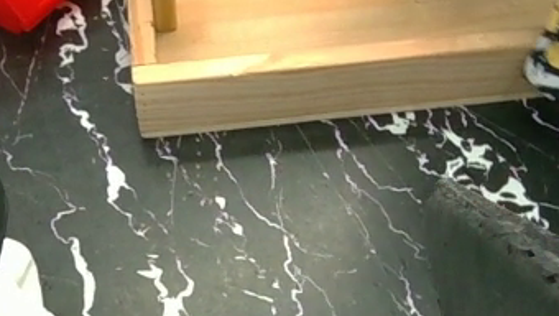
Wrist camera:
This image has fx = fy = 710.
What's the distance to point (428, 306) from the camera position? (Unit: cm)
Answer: 40.6 cm
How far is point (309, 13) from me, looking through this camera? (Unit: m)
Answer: 0.539 m
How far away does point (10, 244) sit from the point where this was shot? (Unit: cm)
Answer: 38.8 cm
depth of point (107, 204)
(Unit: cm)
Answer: 43.2 cm
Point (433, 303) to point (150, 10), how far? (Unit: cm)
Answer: 25.4 cm
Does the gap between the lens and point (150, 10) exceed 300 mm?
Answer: Yep
